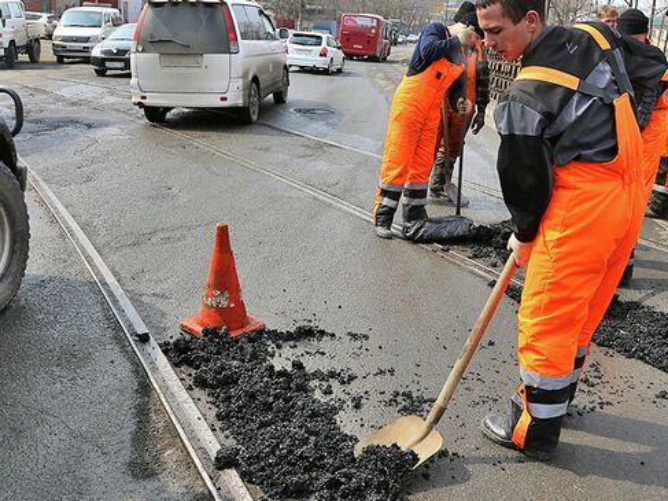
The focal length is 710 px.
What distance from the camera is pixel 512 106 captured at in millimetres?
2818

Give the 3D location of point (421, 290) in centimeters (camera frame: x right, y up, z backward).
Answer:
(66, -30, -529)

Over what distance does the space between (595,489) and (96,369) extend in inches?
103

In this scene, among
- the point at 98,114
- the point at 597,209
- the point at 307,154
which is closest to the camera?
the point at 597,209

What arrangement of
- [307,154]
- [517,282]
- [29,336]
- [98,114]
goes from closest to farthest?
[29,336], [517,282], [307,154], [98,114]

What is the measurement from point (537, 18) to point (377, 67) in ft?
104

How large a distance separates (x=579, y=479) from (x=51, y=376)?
2.71 m

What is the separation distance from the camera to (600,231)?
110 inches

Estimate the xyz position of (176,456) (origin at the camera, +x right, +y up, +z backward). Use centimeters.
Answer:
(-70, -91, -316)

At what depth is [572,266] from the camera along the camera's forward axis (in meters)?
2.83

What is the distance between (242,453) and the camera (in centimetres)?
313

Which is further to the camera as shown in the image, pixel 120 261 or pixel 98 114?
pixel 98 114

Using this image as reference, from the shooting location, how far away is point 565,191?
2.83 metres

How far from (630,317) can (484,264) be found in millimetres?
1342

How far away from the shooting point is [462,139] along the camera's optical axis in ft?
23.0

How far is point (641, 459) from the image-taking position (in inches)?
129

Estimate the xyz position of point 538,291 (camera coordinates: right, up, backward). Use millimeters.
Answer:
(845, -170, -2896)

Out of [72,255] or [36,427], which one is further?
[72,255]

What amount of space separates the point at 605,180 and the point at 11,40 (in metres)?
22.6

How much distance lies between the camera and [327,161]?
9.70 metres

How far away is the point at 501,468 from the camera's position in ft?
10.4

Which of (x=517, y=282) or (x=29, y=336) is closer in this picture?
(x=29, y=336)

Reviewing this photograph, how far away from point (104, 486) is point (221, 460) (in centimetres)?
48
